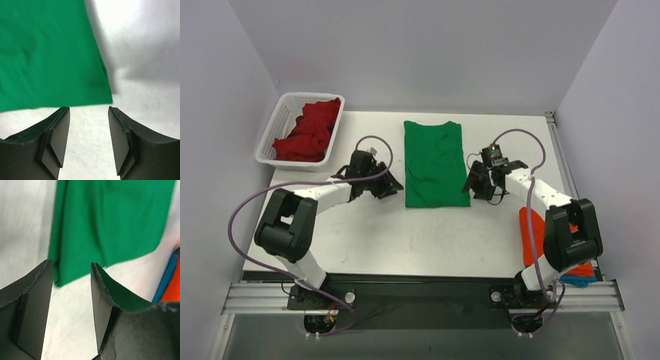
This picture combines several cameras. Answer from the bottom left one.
- What's the along-axis gap between the gripper tips and the green t-shirt near (118,197) (cm)?
- 9.4 centimeters along the approach axis.
- What lateral offset separates the green t-shirt near (118,197) from the gripper's fingertips (cm)?
- Something like 4.8 centimeters to the right.
